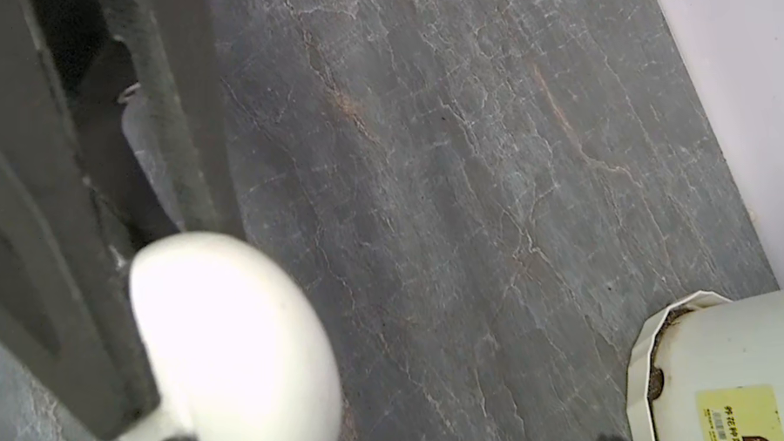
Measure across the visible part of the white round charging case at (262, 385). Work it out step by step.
Actual size ≈ 2.7 cm
Opposite edges: (156, 380), (340, 390)
Size in the image = √((340 − 156)² + (390 − 380)²) = 184 px
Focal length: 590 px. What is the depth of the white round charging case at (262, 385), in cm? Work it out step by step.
Depth = focal length × actual size / size in the image = 590 × 2.7 / 184 = 8.7 cm
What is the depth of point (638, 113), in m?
0.49
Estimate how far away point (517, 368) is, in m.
0.35
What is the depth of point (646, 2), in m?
0.56
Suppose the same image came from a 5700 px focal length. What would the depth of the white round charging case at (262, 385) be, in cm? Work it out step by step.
Depth = focal length × actual size / size in the image = 5700 × 2.7 / 184 = 83.6 cm
